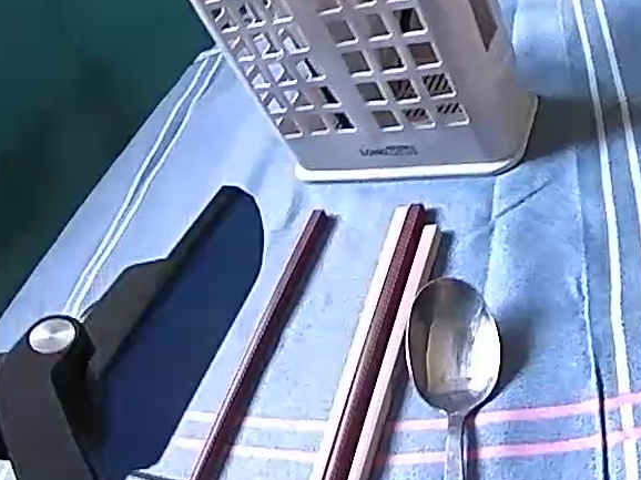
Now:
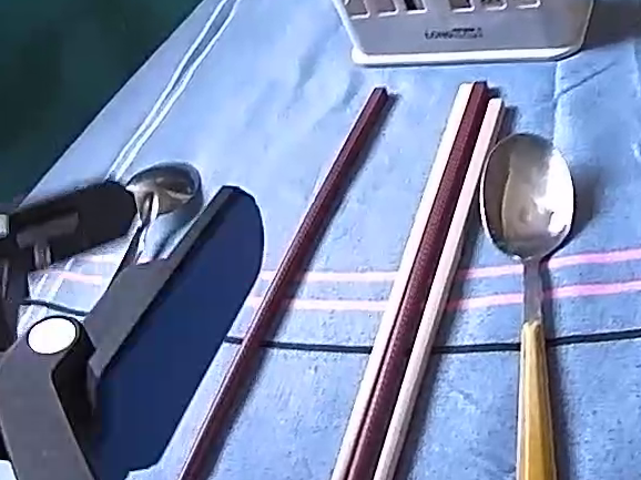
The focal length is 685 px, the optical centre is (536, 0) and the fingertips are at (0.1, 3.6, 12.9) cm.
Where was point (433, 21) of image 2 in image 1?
[365, 140]
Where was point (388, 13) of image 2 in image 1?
[320, 133]
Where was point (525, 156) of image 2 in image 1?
[449, 305]
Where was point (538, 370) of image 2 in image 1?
out of view
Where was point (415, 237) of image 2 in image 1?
[344, 386]
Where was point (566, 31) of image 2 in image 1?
[503, 143]
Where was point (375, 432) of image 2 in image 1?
out of view
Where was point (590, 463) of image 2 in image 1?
out of view
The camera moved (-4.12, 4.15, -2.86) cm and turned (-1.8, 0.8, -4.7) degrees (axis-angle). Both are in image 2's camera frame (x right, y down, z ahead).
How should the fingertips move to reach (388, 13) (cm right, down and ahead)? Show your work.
Same point in image 1: (320, 133)
Lens distortion: too large to triangulate
Depth ≈ 36.5 cm
Right of the camera = (x - centre x) * depth / focal length = (388 - 536) * 36.5 / 685 = -7.9 cm
Down from the camera = (y - centre y) * depth / focal length = (13 - 0) * 36.5 / 685 = 0.7 cm
Offset = (right, down, depth) - fingertips = (-7.9, 0.7, 36.5) - (0.1, 3.6, 12.9) = (-8.0, -2.9, 23.6) cm
Would closing now pinch that exact spot? no
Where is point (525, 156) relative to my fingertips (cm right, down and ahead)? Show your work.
Same point in image 1: (449, 305)
Lens distortion: too large to triangulate
Depth ≈ 26.8 cm
Right of the camera = (x - centre x) * depth / focal length = (525 - 536) * 26.8 / 685 = -0.4 cm
Down from the camera = (y - centre y) * depth / focal length = (156 - 0) * 26.8 / 685 = 6.1 cm
Offset = (right, down, depth) - fingertips = (-0.4, 6.1, 26.8) - (0.1, 3.6, 12.9) = (-0.5, 2.5, 13.9) cm
Would closing now pinch that exact spot? no
